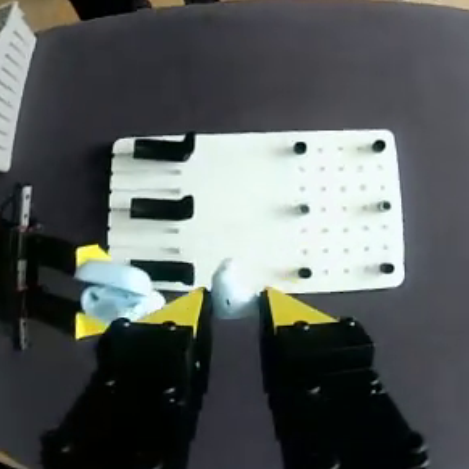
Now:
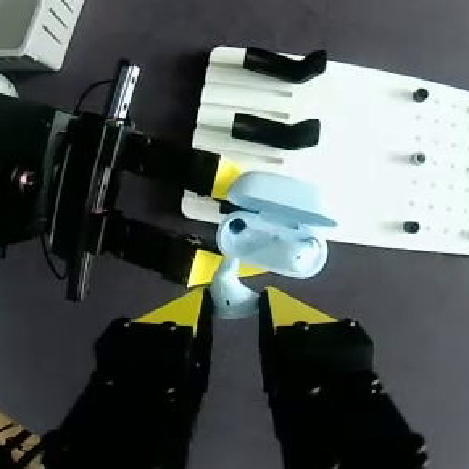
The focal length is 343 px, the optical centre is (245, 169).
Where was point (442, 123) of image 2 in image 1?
[328, 169]
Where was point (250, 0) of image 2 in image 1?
[144, 89]
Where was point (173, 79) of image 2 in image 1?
[89, 172]
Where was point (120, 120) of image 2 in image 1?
[21, 226]
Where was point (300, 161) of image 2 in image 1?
[192, 229]
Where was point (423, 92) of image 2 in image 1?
[301, 145]
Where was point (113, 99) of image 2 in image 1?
[16, 211]
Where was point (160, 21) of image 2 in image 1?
[76, 121]
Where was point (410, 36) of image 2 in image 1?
[291, 89]
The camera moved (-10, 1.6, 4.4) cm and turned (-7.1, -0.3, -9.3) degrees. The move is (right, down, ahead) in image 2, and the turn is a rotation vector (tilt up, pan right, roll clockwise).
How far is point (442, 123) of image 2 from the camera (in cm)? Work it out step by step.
Same point in image 1: (328, 169)
Lens distortion: too large to triangulate
Depth by eye ≈ 28.3 cm
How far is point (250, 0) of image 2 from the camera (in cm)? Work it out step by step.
Same point in image 1: (144, 89)
Lens distortion: too large to triangulate
Depth by eye ≈ 31.8 cm
